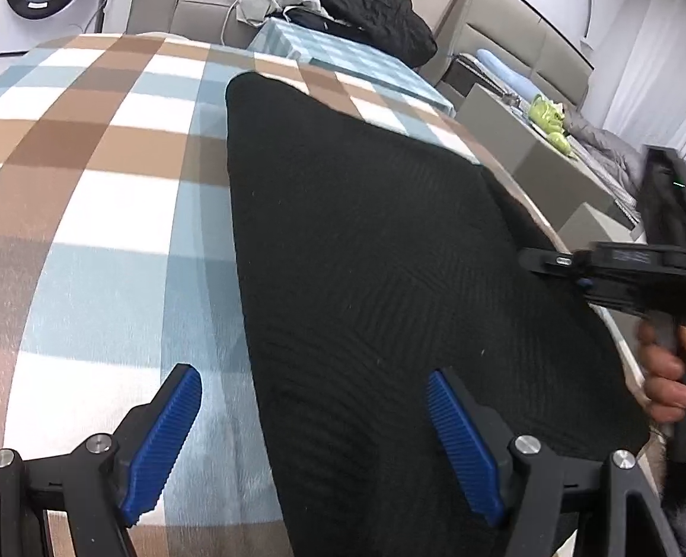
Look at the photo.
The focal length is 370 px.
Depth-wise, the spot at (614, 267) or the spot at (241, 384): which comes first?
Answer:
The spot at (241, 384).
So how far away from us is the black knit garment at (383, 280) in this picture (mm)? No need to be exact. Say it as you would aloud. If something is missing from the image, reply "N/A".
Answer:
Two hundred twelve millimetres.
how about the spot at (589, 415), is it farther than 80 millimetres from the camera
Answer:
Yes.
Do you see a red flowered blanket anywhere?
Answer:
No.
